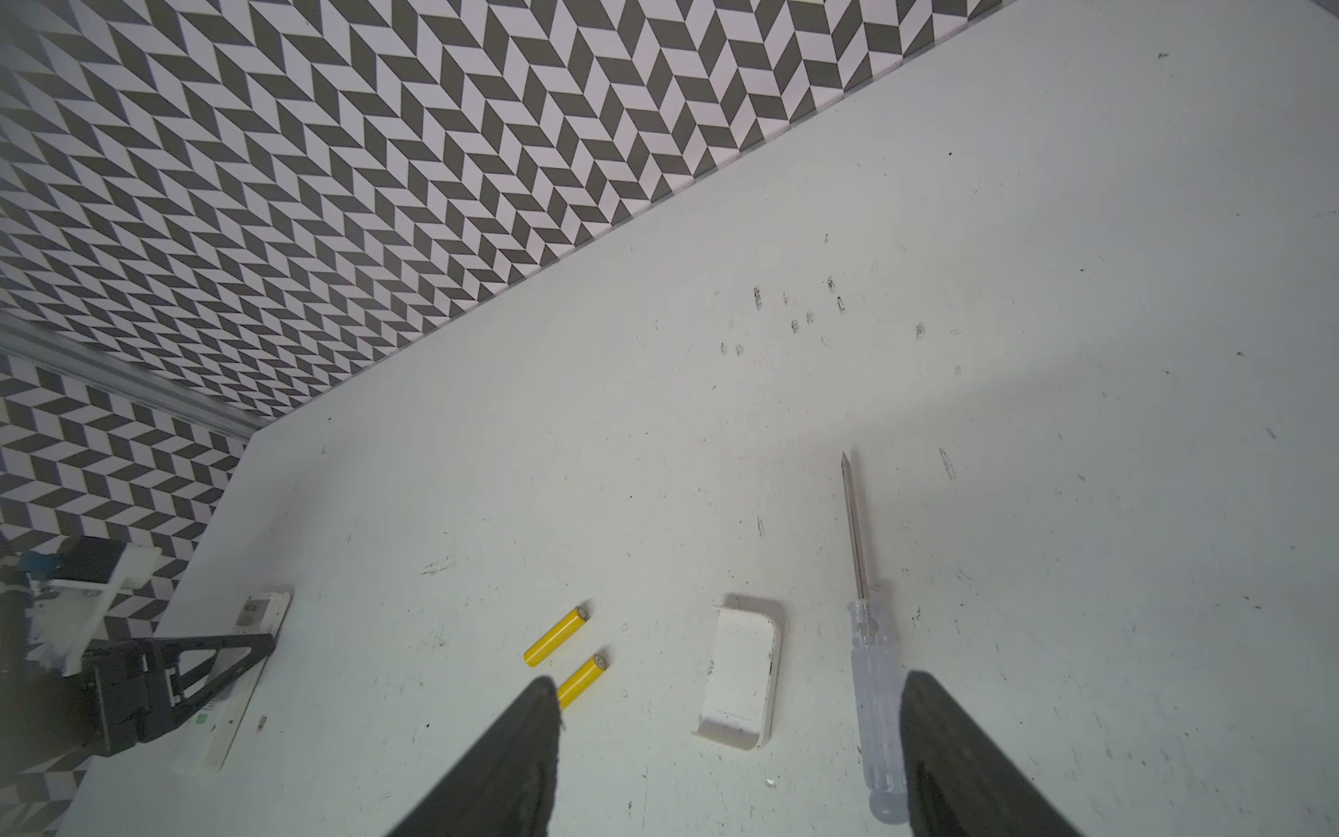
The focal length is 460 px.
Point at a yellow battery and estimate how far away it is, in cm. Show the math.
Pixel: (574, 620)
Edges: (526, 662), (584, 612)
Apparent size = √((584 - 526)² + (662 - 612)²) = 77 px
True size ≈ 4.6 cm
Depth = focal length · true size / apparent size = 460 · 4.6 / 77 = 27.5 cm
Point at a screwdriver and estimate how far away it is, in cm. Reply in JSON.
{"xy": [876, 667], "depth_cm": 19.3}
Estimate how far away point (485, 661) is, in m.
0.305
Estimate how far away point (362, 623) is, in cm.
38.9
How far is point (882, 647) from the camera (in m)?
0.195
